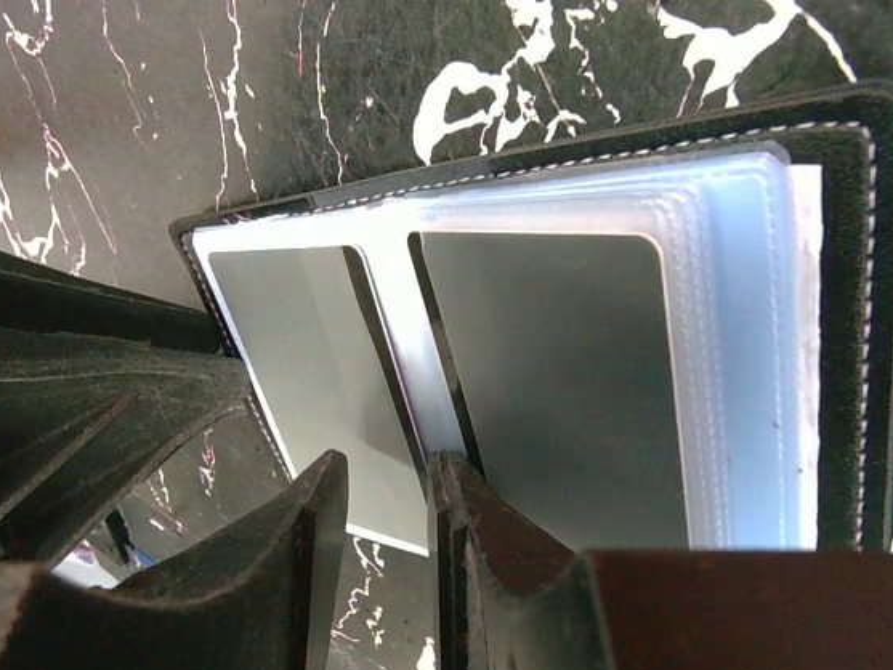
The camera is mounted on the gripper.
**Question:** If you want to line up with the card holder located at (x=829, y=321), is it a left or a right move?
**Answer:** right

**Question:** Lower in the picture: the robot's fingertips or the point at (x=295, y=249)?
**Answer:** the robot's fingertips

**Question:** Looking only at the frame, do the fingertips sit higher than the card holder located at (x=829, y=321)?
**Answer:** no

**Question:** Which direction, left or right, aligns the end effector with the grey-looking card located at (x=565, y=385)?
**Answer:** right

